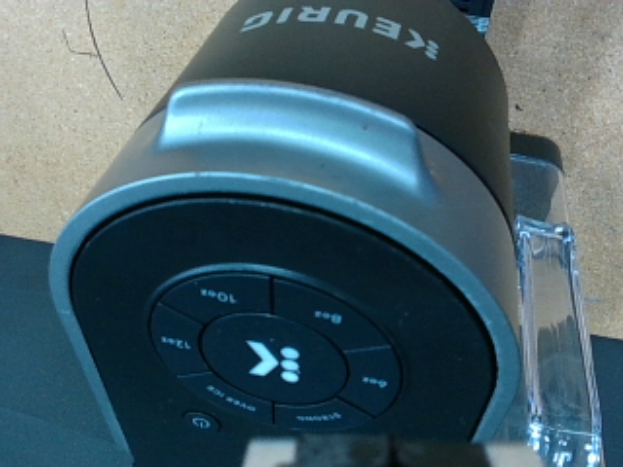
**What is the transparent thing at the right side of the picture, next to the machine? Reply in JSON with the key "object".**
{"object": "clear plastic water tank"}

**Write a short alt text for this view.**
A dark Keurig coffee maker seen from above, with its brew buttons facing the camera.

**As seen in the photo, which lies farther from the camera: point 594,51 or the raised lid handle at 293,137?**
Point 594,51.

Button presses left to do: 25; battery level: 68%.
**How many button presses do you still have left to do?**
There are 25 button presses left to do.

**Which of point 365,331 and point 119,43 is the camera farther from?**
Point 119,43.

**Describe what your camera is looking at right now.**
You are looking down at a dark Keurig coffee maker with a grey handle and a round panel of buttons on top. A clear plastic container sits along its right side. The surface behind it is tan and speckled, with dark areas lower down on both sides.

